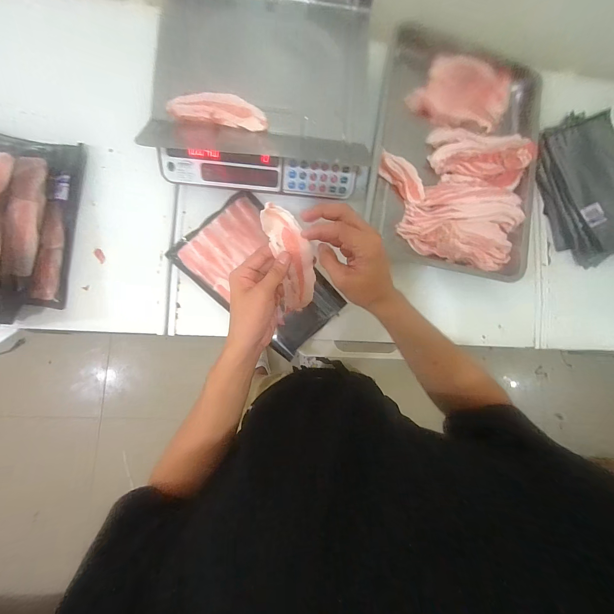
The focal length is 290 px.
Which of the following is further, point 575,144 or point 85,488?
point 85,488

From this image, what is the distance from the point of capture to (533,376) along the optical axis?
1611 millimetres

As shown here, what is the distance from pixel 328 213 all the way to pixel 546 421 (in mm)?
1946

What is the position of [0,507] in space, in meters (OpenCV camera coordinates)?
(-1.454, 0.954, 1.394)

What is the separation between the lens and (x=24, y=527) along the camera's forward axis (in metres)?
1.352

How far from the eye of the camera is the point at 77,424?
152.7 cm

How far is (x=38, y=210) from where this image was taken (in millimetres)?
493

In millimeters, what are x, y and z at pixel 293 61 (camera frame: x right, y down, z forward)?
(-22, -422, 504)

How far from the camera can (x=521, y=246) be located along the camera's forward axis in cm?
58.4

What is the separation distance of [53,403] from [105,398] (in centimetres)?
33.9

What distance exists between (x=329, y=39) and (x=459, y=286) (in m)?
0.503

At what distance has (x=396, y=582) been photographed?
14.22 inches

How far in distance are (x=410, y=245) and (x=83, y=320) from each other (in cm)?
63.4

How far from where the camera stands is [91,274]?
0.533m

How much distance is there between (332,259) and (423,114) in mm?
486

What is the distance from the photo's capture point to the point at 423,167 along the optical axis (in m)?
0.615

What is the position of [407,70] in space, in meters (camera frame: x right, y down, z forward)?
(0.207, -0.488, 0.606)

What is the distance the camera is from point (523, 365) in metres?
1.614

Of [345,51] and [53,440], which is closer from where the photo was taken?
[345,51]

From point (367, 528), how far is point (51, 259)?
660mm

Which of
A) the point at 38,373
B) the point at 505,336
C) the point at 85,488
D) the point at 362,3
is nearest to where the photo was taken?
the point at 362,3

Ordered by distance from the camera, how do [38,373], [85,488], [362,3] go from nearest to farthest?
[362,3], [85,488], [38,373]

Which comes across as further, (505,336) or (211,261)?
(505,336)
